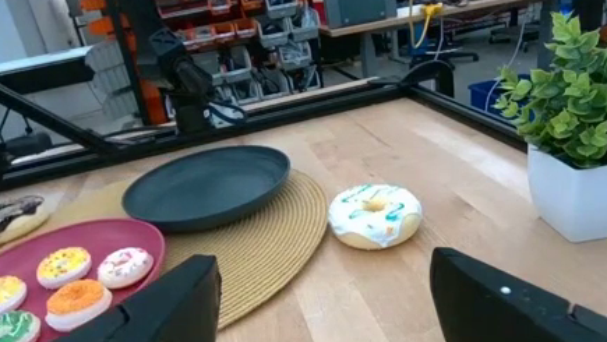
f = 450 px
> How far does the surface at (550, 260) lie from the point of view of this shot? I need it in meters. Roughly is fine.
0.35 m
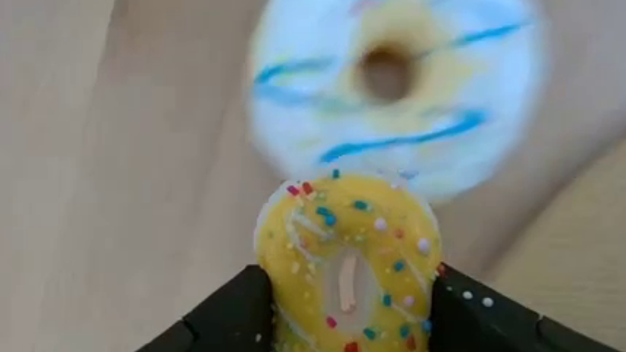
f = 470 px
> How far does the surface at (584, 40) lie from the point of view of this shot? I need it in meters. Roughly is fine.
0.16 m
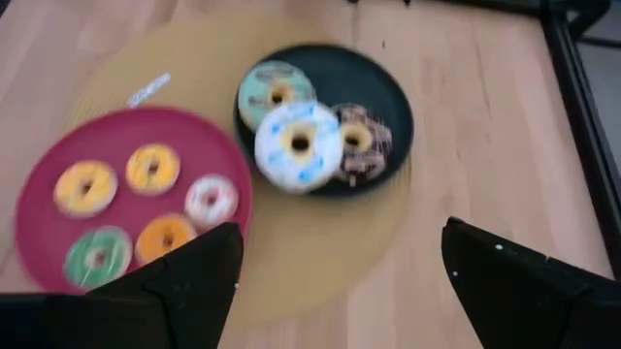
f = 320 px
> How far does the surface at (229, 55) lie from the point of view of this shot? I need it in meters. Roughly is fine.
0.40 m
